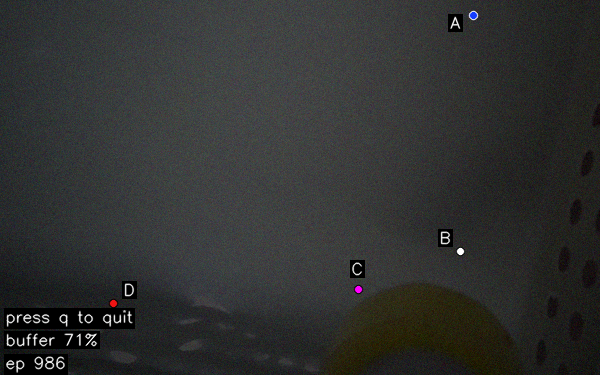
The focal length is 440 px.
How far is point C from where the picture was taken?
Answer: That's 6.3 inches.
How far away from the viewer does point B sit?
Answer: It's about 6.1 inches away.
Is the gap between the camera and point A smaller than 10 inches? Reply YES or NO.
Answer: YES.
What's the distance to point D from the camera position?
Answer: 6.8 inches or so.
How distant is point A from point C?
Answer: Around 4.0 inches, point to point.
